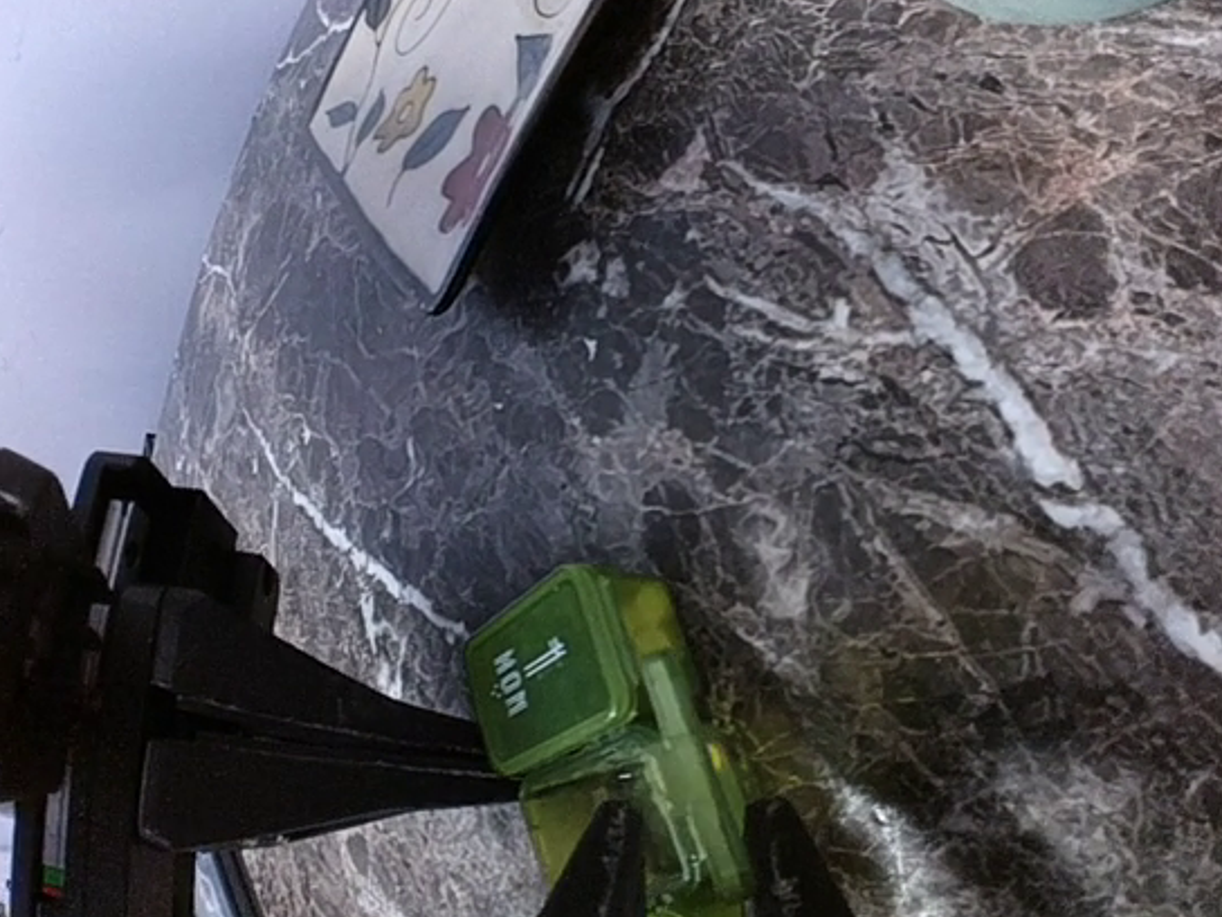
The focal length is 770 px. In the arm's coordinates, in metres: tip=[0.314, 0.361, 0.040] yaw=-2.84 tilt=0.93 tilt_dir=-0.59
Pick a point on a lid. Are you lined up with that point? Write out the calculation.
Lid: pixel (549, 668)
Spot straight below the gripper: (739, 815)
Error right in the picture ≈ -0.036 m
Error up in the picture ≈ 0.020 m
Picture right, in the arm's axes = (cos(yaw), sin(yaw)) = (cos(-2.84), sin(-2.84)) = (-0.955, -0.297)
Picture up, in the arm's axes = (-sin(yaw), cos(yaw)) = (0.297, -0.955)
Move = error right × picture right + error up × picture up = -0.036 × (-0.955, -0.297) + 0.020 × (0.297, -0.955) = (0.040, -0.008) m
Target = tip + move = (0.314, 0.361) + (0.040, -0.008) = (0.354, 0.353) m
Distance to move = √(0.040² + (-0.008)²) = 0.041 m
Lined up (within 0.02 m)? 0.041 ≥ 0.02, so no
